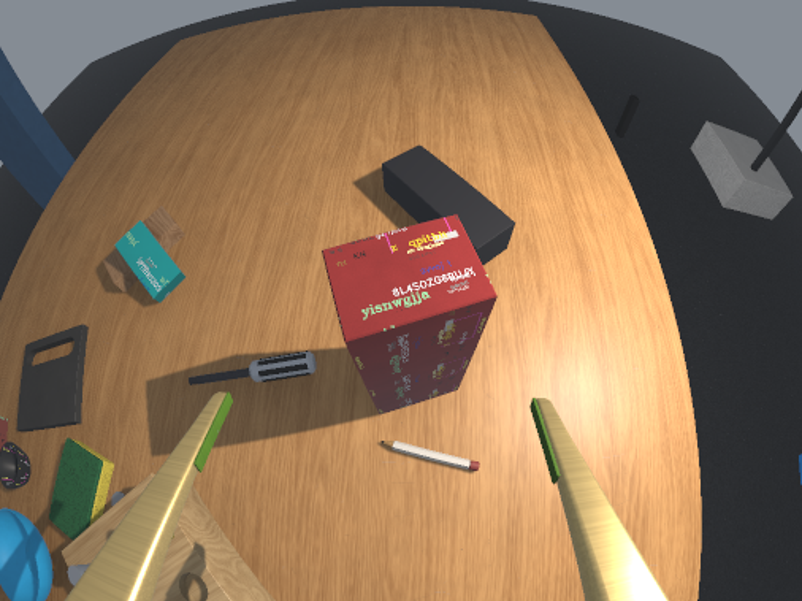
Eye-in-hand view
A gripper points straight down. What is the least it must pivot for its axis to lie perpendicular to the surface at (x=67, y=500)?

about 0 deg

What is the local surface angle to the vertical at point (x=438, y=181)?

about 90 deg

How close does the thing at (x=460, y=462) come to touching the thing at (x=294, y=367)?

about 3.4 inches

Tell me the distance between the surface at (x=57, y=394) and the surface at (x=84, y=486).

about 5.3 inches

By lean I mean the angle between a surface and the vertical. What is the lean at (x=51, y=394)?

about 90 deg

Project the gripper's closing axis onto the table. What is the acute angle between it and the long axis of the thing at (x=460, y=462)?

about 16 deg

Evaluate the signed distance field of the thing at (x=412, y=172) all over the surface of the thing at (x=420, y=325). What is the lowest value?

about 3.1 inches

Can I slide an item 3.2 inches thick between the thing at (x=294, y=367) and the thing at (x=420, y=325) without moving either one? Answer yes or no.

no

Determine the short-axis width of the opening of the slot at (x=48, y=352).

about 1.0 inches

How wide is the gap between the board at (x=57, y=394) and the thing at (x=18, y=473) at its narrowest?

about 0.9 inches

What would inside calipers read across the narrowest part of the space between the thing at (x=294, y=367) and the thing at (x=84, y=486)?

about 5.4 inches

